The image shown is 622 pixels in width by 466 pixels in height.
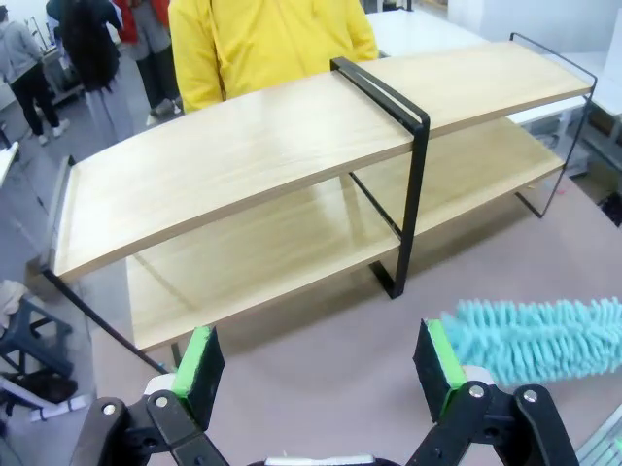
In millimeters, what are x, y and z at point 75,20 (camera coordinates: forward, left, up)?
(1555, 1484, 1372)

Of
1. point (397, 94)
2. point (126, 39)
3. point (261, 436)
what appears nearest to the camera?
point (397, 94)

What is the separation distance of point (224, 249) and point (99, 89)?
7.714 ft

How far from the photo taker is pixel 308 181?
33.4cm

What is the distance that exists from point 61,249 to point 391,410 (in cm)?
49.9

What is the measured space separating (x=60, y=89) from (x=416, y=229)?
16.261 ft

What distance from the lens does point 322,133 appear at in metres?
0.369

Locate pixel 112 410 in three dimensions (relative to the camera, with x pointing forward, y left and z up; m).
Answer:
(0.082, 0.057, -0.050)

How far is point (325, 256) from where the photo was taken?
0.490 meters

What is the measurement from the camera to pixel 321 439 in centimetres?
47.7

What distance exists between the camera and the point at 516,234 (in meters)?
0.663

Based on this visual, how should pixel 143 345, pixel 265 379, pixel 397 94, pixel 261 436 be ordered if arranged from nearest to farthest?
pixel 397 94, pixel 143 345, pixel 261 436, pixel 265 379

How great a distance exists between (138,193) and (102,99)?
2.463 metres

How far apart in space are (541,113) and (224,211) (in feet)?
3.854

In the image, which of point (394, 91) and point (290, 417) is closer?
point (394, 91)

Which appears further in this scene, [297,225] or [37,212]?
[37,212]

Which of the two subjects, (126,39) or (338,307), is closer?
(338,307)

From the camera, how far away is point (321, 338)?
1.908 feet

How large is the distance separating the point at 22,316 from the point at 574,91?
2.022 meters

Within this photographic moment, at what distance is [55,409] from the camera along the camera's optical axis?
1238 millimetres

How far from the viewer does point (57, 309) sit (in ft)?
5.322

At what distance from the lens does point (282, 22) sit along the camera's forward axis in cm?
63.9

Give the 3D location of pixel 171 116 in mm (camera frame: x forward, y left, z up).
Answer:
(2954, 1284, 1128)
